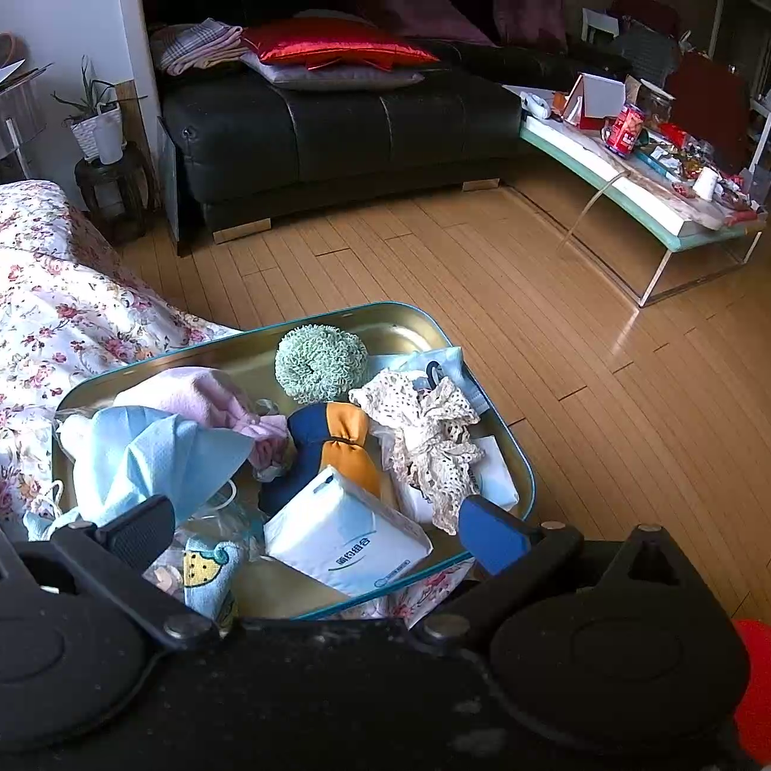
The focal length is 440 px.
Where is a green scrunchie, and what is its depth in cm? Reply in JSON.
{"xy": [321, 362], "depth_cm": 27.8}
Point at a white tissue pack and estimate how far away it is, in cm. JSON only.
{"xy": [351, 546], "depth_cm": 19.7}
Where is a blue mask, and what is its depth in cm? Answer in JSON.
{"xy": [155, 457], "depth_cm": 17.6}
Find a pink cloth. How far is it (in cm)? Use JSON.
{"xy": [203, 395], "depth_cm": 24.8}
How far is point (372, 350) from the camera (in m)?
0.341
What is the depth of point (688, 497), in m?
0.607
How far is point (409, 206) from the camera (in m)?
1.130
